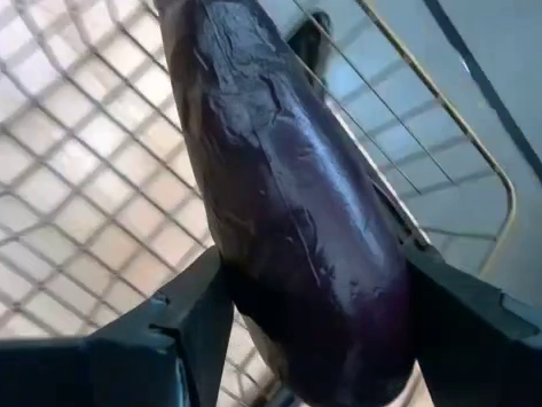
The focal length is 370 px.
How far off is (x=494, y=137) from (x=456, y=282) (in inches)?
69.57

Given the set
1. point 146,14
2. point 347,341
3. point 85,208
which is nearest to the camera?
point 347,341

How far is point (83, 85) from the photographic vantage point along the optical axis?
24.8 centimetres

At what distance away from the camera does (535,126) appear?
1.663 meters

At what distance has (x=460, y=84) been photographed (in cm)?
151.1

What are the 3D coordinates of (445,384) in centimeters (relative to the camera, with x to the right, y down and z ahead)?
(3.8, 3.9, 7.9)

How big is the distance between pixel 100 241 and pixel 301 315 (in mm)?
202

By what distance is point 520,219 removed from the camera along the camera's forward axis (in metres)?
1.592

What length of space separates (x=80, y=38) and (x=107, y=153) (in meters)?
0.079

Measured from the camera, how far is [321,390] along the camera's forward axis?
0.088 m

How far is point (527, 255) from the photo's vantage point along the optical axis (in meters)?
1.594

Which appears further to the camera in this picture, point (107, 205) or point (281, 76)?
point (107, 205)

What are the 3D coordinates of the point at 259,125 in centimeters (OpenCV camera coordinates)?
(-0.3, -1.9, 9.0)

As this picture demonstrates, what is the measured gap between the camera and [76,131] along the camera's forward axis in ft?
0.805

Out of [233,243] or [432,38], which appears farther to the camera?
[432,38]

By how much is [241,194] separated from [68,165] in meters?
0.199

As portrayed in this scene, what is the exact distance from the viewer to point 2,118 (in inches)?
9.09

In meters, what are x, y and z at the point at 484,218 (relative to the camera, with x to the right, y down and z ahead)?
(0.764, 0.053, 1.319)

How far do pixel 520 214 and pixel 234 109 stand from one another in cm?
185.9

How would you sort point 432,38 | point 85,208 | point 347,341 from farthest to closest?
point 432,38 > point 85,208 > point 347,341

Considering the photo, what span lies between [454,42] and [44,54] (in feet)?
5.449

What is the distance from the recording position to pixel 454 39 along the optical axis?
1.518 m

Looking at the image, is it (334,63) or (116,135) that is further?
(334,63)
